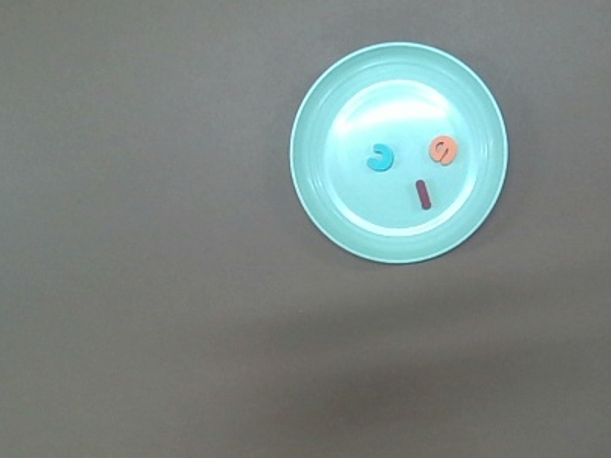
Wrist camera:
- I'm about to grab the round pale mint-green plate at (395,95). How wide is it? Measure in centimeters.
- 19.6 centimeters.
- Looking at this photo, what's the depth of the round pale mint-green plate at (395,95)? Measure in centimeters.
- 54.1 centimeters.
